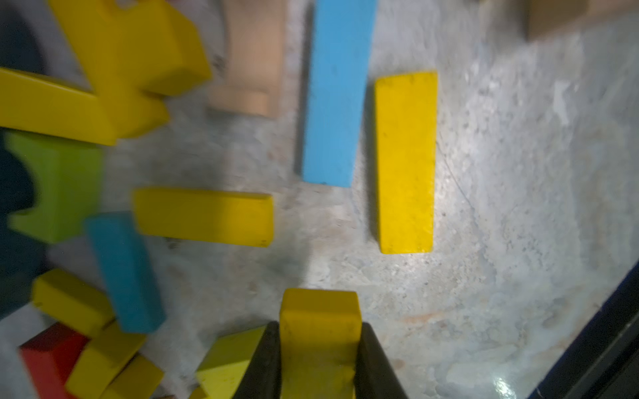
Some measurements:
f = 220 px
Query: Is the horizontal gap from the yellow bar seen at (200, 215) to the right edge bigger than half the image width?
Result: Yes.
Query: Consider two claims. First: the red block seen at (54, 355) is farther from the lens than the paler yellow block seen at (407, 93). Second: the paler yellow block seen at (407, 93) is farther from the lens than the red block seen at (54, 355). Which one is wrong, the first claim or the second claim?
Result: The second claim.
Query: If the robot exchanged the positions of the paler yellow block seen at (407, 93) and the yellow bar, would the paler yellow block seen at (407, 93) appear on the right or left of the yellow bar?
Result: Left.
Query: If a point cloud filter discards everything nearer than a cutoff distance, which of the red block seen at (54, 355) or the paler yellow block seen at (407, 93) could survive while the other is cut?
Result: The red block.
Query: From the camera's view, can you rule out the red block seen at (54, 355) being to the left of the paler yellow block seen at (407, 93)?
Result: No.
